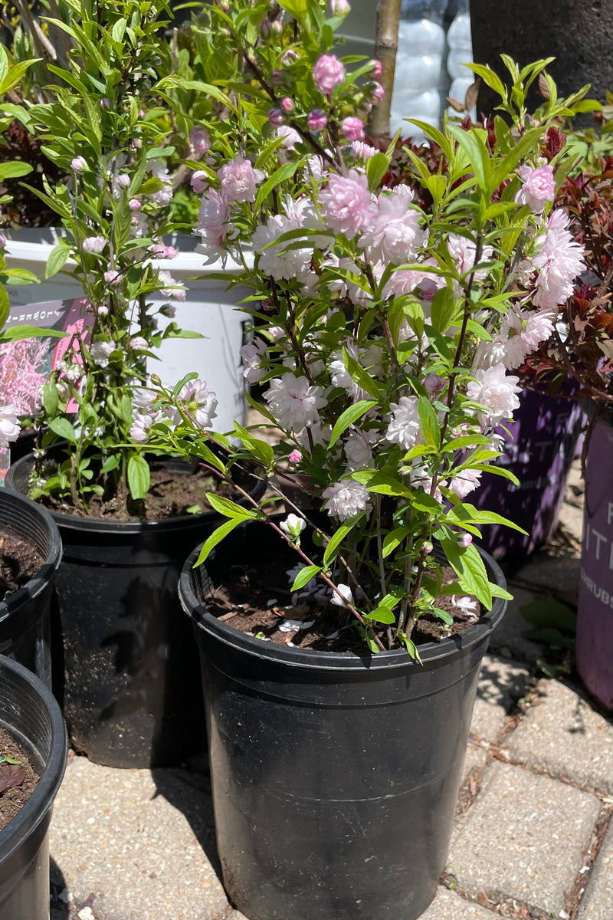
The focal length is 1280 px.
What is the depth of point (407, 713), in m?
0.85
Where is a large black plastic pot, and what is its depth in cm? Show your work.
Location: (127, 638)
Edge pixels: (31, 455), (146, 764)
Span in the image = √((146 − 31)² + (764 − 455)²) = 330 px
True span ≈ 27.1 cm
Depth = focal length × true span ÷ span in the image = 1280 × 27.1 ÷ 330 = 105.1 cm
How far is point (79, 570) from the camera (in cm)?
102.5
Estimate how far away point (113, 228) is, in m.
0.99
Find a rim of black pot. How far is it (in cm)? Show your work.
Location: (339, 657)
Edge pixels: (193, 621), (483, 638)
Span in the image = √((483 − 193)² + (638 − 621)²) = 290 px
True span ≈ 19.2 cm
Depth = focal length × true span ÷ span in the image = 1280 × 19.2 ÷ 290 = 84.7 cm
